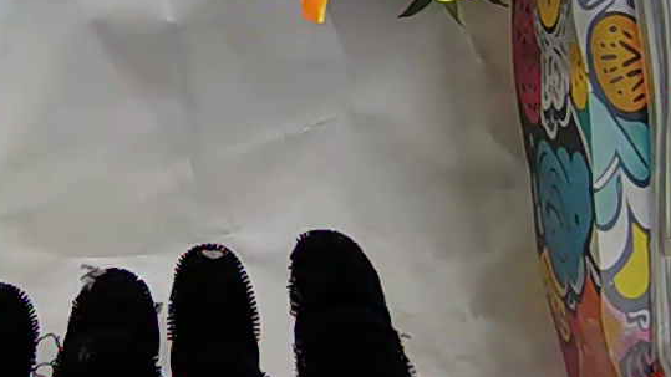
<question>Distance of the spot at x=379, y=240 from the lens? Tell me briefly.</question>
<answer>The depth is 105.1 cm.</answer>
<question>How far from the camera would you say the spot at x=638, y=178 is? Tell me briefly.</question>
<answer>140.2 cm from the camera.</answer>
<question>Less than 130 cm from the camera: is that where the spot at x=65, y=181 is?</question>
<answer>Yes</answer>
